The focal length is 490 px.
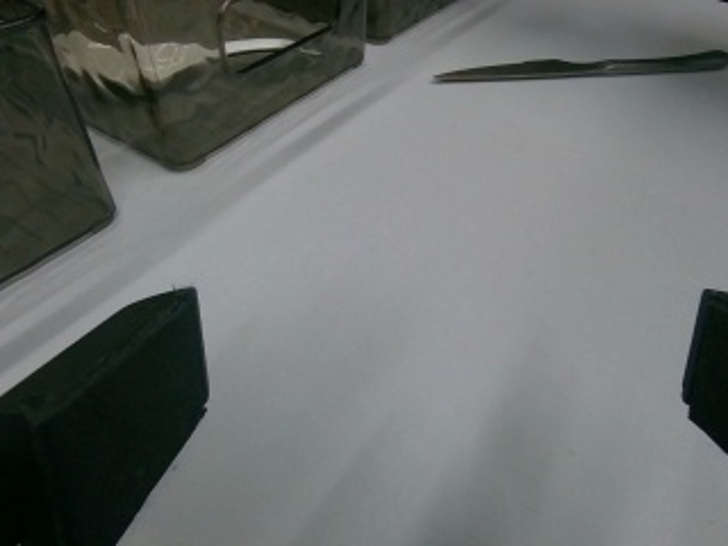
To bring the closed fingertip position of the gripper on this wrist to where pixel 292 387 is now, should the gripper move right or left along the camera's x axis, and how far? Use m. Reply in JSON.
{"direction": "left", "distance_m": 0.040}

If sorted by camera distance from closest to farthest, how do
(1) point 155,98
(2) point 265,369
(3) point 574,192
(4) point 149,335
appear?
(4) point 149,335, (2) point 265,369, (1) point 155,98, (3) point 574,192

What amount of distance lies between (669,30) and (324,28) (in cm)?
29.4

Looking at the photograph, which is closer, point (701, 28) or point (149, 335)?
point (149, 335)

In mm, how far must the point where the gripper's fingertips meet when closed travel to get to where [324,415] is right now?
58

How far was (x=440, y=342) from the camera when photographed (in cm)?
16.5

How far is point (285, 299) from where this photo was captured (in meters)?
0.176

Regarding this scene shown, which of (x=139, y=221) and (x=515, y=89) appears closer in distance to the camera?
(x=139, y=221)

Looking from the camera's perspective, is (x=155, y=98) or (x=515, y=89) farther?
(x=515, y=89)

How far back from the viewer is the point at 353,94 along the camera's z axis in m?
0.277

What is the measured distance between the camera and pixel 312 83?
26.8cm

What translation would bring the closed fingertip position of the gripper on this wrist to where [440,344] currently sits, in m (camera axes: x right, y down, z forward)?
(0.007, 0.017, 0.053)

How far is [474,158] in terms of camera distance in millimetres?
241

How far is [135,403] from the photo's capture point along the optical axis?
71mm

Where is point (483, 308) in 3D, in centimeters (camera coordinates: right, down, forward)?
(4.3, 1.3, 17.6)

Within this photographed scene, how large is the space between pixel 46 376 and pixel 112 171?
0.183m

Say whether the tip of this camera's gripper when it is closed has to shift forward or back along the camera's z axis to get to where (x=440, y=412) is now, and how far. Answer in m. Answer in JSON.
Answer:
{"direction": "forward", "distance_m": 0.036}

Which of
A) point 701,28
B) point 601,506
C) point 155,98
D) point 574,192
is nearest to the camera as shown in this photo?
point 601,506

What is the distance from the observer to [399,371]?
157mm

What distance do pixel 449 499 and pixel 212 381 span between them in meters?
0.078

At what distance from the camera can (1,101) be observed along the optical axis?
15.0 centimetres

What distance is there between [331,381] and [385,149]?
0.431 ft

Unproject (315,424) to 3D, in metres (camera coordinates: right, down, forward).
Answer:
(-0.014, 0.044, 0.145)

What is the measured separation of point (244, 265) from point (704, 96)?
0.306m

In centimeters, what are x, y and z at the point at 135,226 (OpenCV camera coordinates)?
(-8.9, -1.8, 20.0)

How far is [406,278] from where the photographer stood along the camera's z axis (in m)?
0.185

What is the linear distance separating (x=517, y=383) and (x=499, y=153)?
0.132 metres
